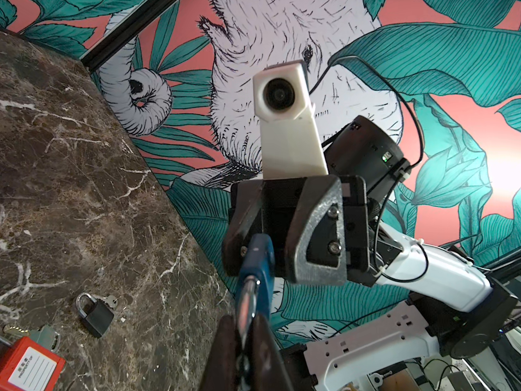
Prompt: Holding the small black padlock at (97, 320) still, which way must the gripper be shifted, right or left as the camera sees it, to end up at the small black padlock at (97, 320)?
Response: left

Prompt: Would you need to add to the red padlock at (21, 380)'s x-coordinate to reach the centre's x?
Response: yes

Prompt: Bucketing x into two bins where bin 0 is the right half, which does the small black padlock at (97, 320) fall in, column 0 or column 1?
Response: column 1

